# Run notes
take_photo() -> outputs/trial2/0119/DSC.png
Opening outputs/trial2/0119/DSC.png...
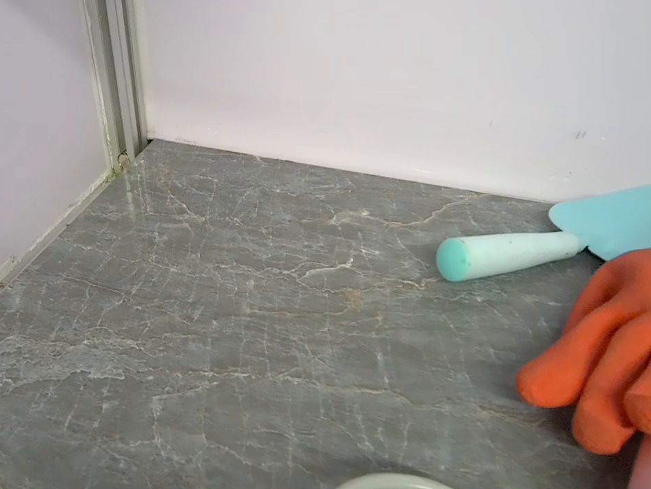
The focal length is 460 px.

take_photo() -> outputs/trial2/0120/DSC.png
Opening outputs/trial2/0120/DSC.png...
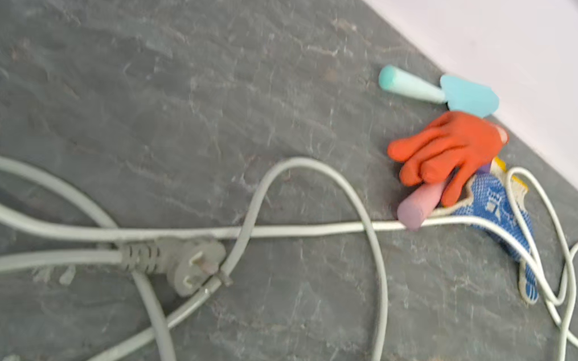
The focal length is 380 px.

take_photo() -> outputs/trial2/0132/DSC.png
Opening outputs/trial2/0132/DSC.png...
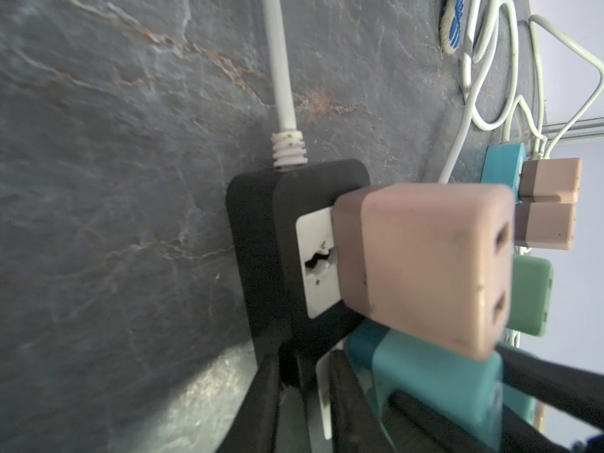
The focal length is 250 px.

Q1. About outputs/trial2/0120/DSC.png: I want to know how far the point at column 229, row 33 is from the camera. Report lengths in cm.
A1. Looks like 38.1 centimeters.

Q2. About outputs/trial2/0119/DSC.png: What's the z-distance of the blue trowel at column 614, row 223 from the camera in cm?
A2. 38.4 centimeters or so.

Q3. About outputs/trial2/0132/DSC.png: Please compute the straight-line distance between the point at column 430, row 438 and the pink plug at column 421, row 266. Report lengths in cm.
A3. They're about 4.6 centimeters apart.

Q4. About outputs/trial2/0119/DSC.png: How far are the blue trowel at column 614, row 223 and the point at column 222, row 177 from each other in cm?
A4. Estimated: 29.0 centimeters.

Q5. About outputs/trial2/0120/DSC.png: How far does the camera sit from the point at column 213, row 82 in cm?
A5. That's 34.9 centimeters.

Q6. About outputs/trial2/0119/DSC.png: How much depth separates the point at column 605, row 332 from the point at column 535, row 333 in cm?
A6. Looks like 4.5 centimeters.

